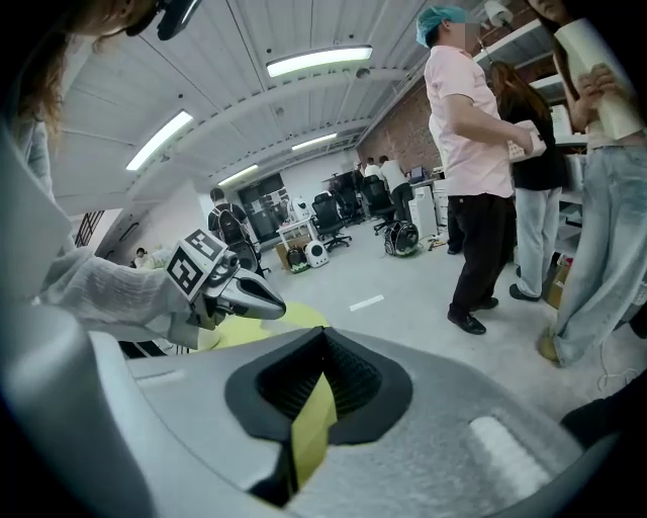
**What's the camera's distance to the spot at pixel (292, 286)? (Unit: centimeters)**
about 207.9cm

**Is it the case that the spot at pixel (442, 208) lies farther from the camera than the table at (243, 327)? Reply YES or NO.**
YES

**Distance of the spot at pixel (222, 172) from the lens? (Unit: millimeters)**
about 3479mm

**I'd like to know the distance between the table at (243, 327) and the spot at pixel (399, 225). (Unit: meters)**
about 1.904m

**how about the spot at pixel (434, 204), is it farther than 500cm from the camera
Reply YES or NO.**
NO

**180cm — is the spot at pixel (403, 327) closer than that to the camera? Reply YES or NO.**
YES

